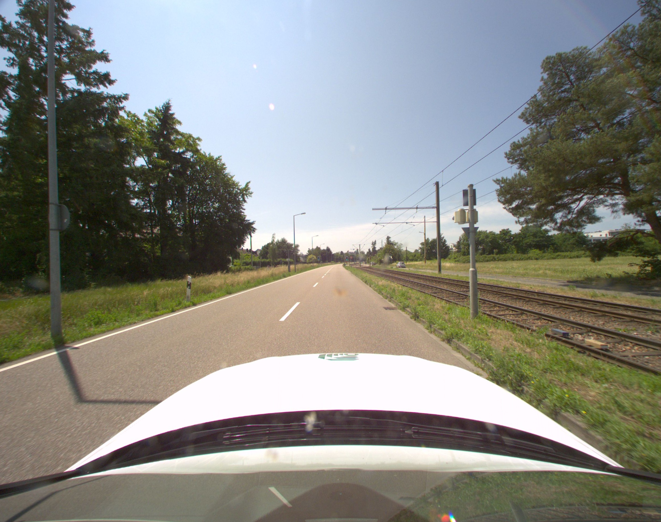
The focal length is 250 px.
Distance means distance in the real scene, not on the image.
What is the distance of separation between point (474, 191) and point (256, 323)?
6.36 metres

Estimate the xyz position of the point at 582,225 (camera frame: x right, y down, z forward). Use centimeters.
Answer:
(1485, -200, 1485)

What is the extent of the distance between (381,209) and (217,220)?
20.5 meters

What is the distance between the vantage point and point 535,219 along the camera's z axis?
18551 millimetres

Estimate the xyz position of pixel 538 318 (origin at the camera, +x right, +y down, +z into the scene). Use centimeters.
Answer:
(625, 179, 759)

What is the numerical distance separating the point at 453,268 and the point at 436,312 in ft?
119

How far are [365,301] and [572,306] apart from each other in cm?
728

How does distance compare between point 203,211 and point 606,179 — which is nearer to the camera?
point 606,179

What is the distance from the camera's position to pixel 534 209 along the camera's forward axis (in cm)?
1754

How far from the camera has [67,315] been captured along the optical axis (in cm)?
637

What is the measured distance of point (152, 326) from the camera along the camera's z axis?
20.6 feet

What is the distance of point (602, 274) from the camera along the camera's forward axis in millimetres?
21234

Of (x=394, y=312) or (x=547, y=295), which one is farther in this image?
(x=547, y=295)

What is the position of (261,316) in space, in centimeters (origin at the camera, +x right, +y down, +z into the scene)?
(-211, 161, 708)

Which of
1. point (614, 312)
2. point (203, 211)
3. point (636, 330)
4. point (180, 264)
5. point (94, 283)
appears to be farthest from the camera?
point (203, 211)

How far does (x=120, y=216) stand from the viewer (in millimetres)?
17593

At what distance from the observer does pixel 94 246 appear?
2127 centimetres

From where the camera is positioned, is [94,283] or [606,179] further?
[94,283]

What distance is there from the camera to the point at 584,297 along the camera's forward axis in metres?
10.6

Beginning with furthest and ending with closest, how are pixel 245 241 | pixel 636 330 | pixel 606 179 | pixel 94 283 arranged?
pixel 245 241
pixel 94 283
pixel 606 179
pixel 636 330

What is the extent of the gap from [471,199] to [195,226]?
32.7 m

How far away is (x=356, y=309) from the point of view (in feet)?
26.4

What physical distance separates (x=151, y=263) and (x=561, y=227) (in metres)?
37.1
